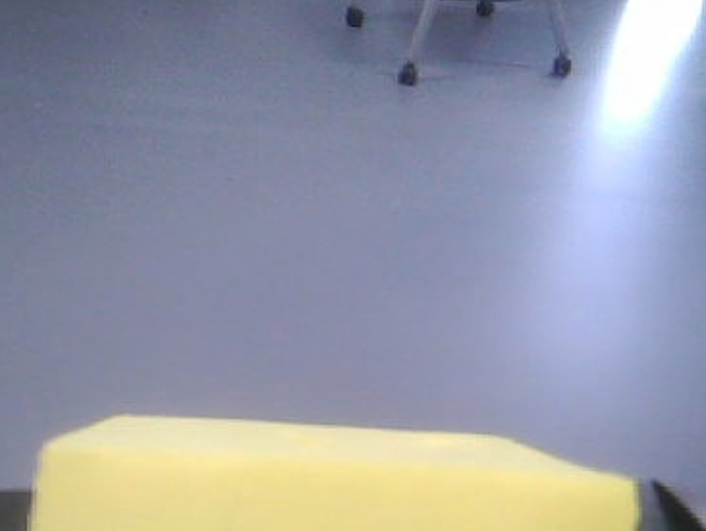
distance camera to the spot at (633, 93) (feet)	9.4
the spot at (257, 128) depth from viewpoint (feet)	8.0
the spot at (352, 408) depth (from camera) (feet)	5.3
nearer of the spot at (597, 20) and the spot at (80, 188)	spot at (80, 188)
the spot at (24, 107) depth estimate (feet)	7.8
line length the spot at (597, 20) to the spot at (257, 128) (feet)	5.0
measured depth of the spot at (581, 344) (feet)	6.0
